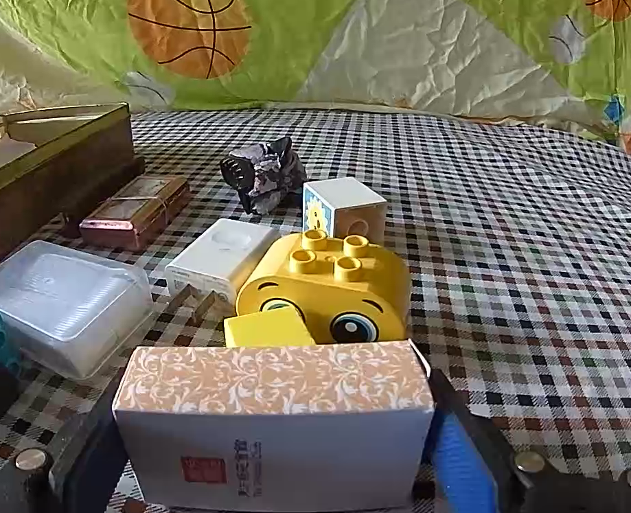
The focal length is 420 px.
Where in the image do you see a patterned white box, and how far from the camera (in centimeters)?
(272, 420), 8.8 centimeters

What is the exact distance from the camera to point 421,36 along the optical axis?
445 millimetres

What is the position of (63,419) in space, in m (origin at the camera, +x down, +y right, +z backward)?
(0.058, -0.088, -0.122)

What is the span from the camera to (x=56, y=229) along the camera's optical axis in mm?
241

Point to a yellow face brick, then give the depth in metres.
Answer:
[327, 290], 0.141 metres

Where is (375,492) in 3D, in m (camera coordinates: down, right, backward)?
(0.063, 0.017, -0.100)

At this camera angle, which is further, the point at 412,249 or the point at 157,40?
the point at 157,40

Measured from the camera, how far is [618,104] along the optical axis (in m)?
0.451

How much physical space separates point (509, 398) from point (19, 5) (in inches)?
26.33

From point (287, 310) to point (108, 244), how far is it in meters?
0.139

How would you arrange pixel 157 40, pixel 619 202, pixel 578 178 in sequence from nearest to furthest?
pixel 619 202 < pixel 578 178 < pixel 157 40

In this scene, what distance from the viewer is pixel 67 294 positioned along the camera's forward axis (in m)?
0.151

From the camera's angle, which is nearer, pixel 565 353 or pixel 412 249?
pixel 565 353

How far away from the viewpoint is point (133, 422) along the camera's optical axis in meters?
0.085

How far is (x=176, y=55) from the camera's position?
452 mm

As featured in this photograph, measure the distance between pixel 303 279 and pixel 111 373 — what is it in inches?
3.22

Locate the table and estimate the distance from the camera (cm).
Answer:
(581, 283), 21.0 cm

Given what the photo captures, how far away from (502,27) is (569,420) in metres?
0.478

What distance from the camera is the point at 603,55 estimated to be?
42.7 centimetres

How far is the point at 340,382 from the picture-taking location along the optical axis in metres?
0.097
